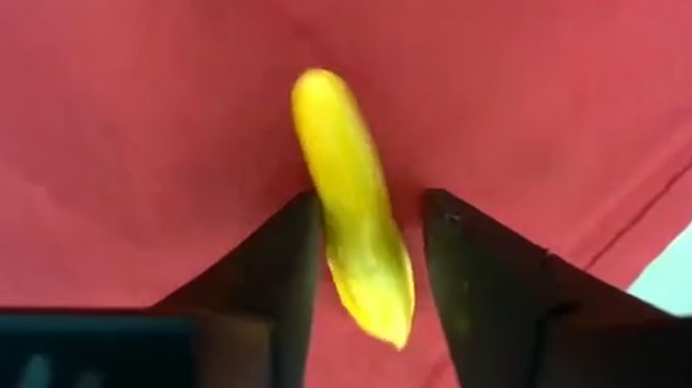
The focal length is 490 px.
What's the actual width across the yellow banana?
1.4 cm
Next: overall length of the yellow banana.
6.2 cm
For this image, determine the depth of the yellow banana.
9.9 cm
